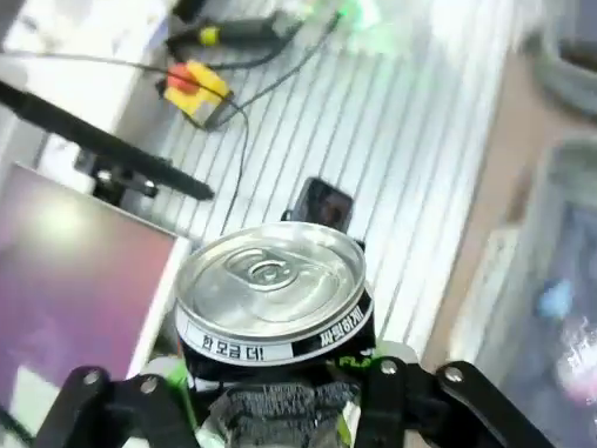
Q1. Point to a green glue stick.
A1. I can't spot any green glue stick.

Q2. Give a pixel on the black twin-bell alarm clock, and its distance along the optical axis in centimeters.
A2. I can't tell, because I don't see any black twin-bell alarm clock.

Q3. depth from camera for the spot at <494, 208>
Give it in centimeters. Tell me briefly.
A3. The distance from the camera to the spot at <494, 208> is 36 cm.

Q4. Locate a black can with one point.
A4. <272, 279>

